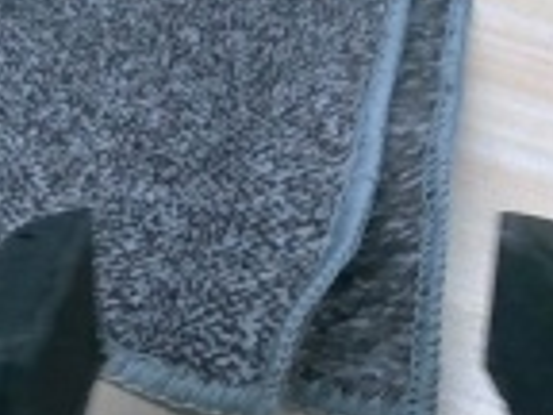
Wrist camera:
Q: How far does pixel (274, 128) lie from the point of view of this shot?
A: 16.8 cm.
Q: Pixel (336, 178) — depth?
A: 15.6 cm.
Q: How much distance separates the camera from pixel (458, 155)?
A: 17.3 cm.
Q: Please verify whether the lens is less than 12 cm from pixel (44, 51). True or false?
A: False.
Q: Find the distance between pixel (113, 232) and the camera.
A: 15.2 cm.
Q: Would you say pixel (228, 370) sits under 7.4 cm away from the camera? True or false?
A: False.
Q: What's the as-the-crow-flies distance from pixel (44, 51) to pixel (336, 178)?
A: 7.5 cm.
